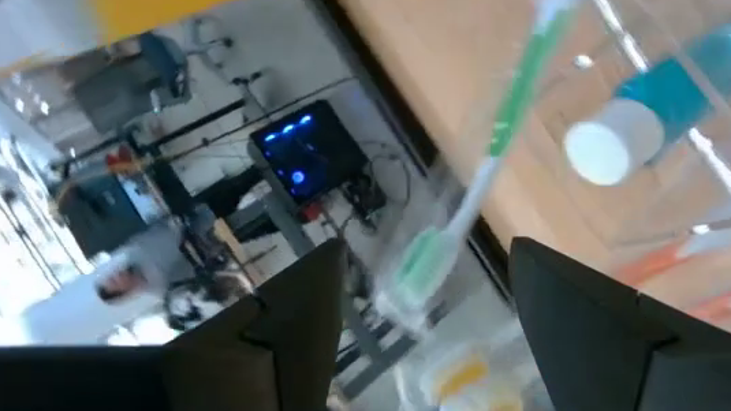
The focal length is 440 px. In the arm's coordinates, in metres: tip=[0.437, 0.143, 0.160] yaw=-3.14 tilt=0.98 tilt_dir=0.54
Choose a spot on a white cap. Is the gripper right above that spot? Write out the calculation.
White cap: pixel (614, 142)
Where the gripper would land: (576, 149)
Error right in the image ≈ 0.009 m
Error up in the image ≈ 0.008 m
Image right, in the arm's axes = (cos(yaw), sin(yaw)) = (cos(-3.14), sin(-3.14)) = (-1.000, -0.002)
Image up, in the arm's axes = (-sin(yaw), cos(yaw)) = (0.002, -1.000)
Move = error right * image right + error up * image up = 0.009 * (-1.000, -0.002) + 0.008 * (0.002, -1.000) = (-0.009, -0.008) m
New position = tip + move = (0.437, 0.143) + (-0.009, -0.008) = (0.428, 0.135) m
Length of the move = sqrt((-0.009)^2 + (-0.008)^2) = 0.012 m
Lined up (within 0.02 m)? 0.012 < 0.02, so yes
